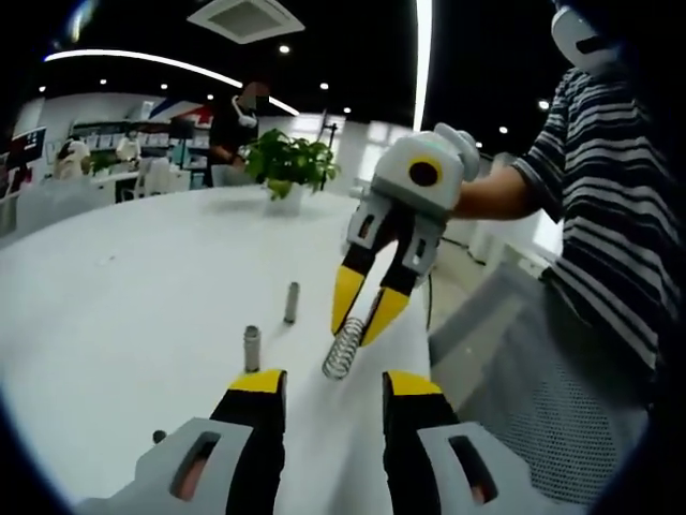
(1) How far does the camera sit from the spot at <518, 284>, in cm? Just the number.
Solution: 22.9
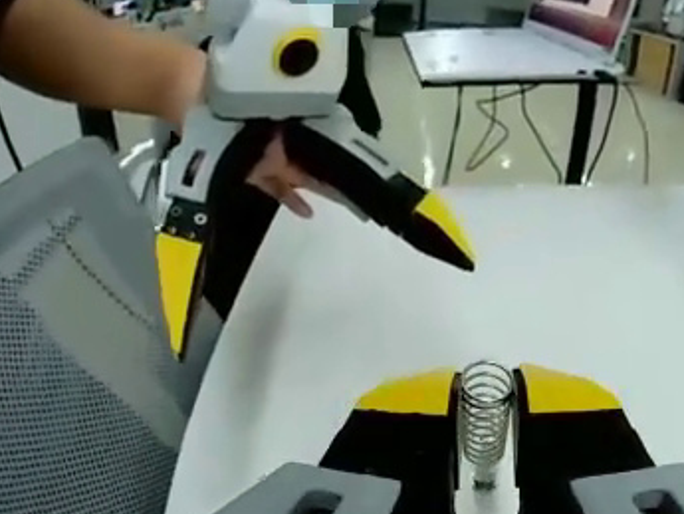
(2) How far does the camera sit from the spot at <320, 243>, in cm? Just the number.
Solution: 42.0
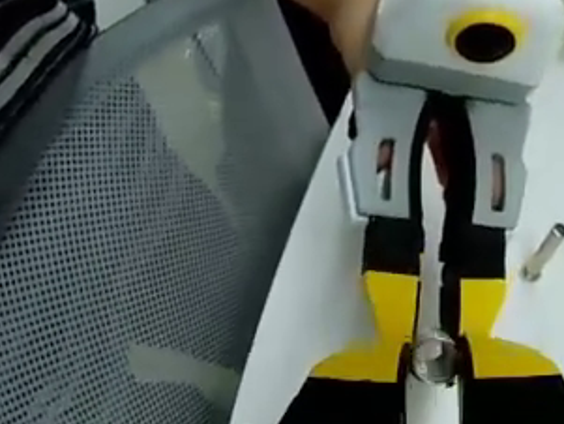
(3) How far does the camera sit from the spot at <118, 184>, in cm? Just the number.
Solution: 22.4
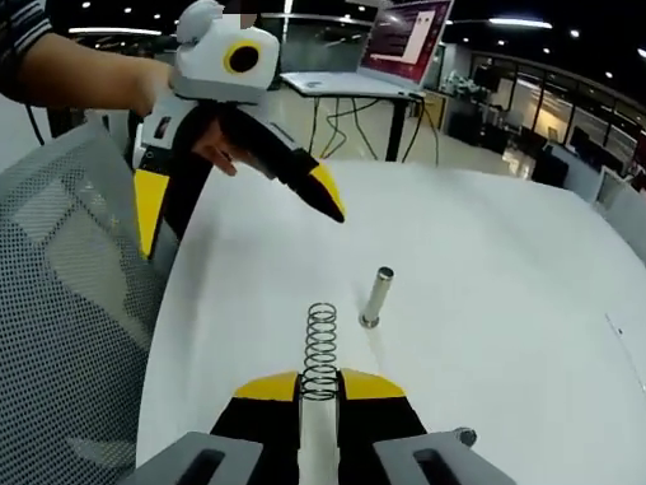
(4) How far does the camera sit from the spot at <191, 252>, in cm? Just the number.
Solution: 26.5
